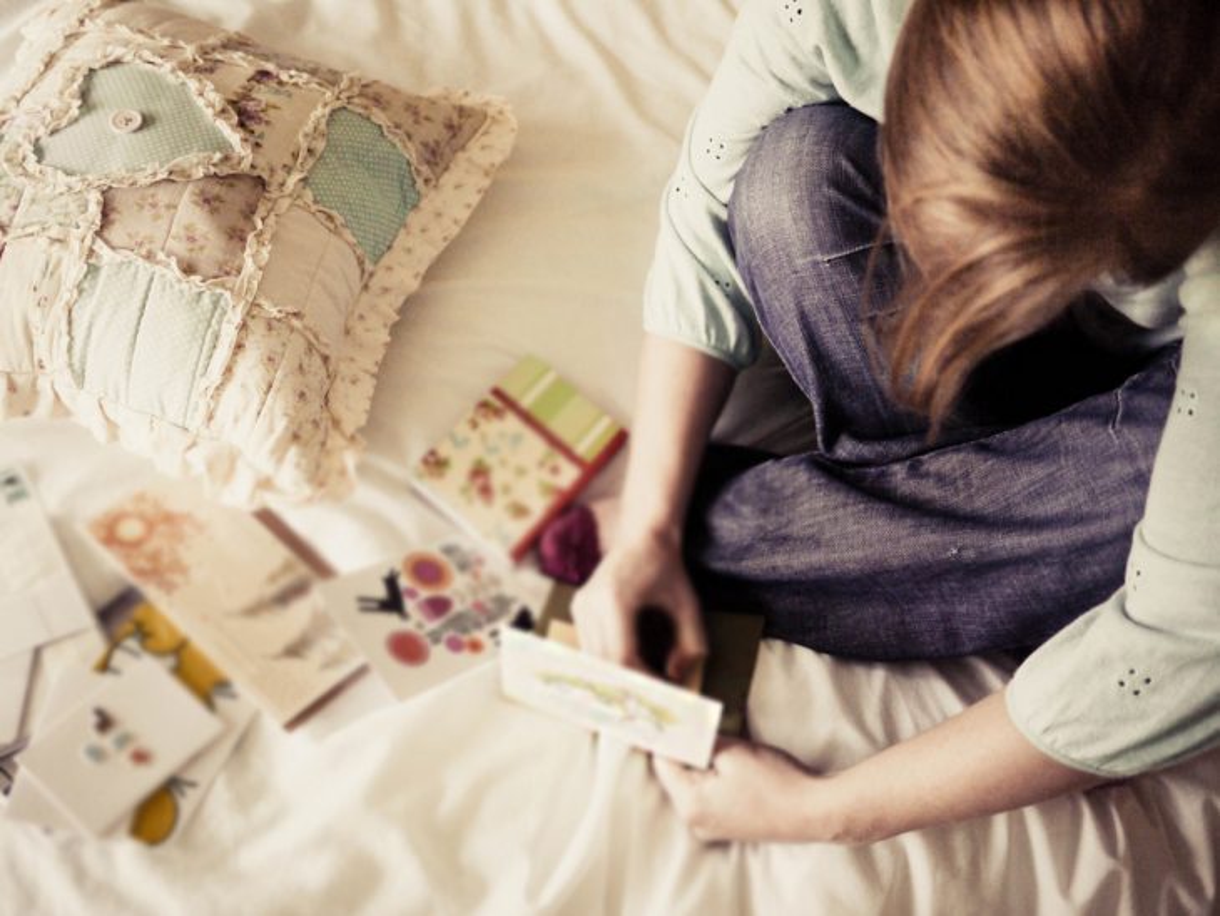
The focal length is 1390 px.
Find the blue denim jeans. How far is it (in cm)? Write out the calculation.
Pixel: (878, 462)
Opposite edges: (747, 161), (1028, 647)
Size in the image = √((1028 - 747)² + (647 - 161)²) = 561 px
True size ≈ 42.0 cm
Depth = focal length × true size / size in the image = 1390 × 42.0 / 561 = 104.1 cm
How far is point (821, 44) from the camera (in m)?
0.976
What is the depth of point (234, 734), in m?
1.026
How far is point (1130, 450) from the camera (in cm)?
97.0
